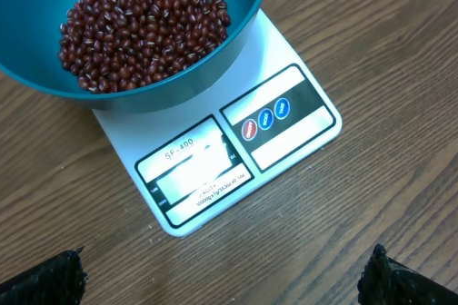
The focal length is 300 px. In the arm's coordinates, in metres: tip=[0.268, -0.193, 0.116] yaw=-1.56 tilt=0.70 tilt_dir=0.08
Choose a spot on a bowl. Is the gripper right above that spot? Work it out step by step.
Bowl: at (12, 26)
Spot straight below the gripper: (237, 250)
Gap right in the image: about -0.132 m
Gap up in the image: about 0.130 m
Image right, in the arm's axes = (cos(yaw), sin(yaw)) = (cos(-1.56), sin(-1.56)) = (0.011, -1.000)
Image up, in the arm's axes = (-sin(yaw), cos(yaw)) = (1.000, 0.011)
Move = gap right * image right + gap up * image up = -0.132 * (0.011, -1.000) + 0.130 * (1.000, 0.011) = (0.129, 0.133) m
New position = tip + move = (0.268, -0.193) + (0.129, 0.133) = (0.397, -0.060) m
Length of the move = sqrt(0.129^2 + 0.133^2) = 0.185 m
Lined up (within 0.02 m)? 0.185 >= 0.02, so no
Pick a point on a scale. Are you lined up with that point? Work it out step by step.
Scale: at (204, 150)
Spot straight below the gripper: (237, 250)
Gap right in the image: about -0.023 m
Gap up in the image: about 0.070 m
Image right, in the arm's axes = (cos(yaw), sin(yaw)) = (cos(-1.56), sin(-1.56)) = (0.011, -1.000)
Image up, in the arm's axes = (-sin(yaw), cos(yaw)) = (1.000, 0.011)
Move = gap right * image right + gap up * image up = -0.023 * (0.011, -1.000) + 0.070 * (1.000, 0.011) = (0.070, 0.024) m
New position = tip + move = (0.268, -0.193) + (0.070, 0.024) = (0.338, -0.169) m
Length of the move = sqrt(0.070^2 + 0.024^2) = 0.074 m
Lined up (within 0.02 m)? 0.074 >= 0.02, so no
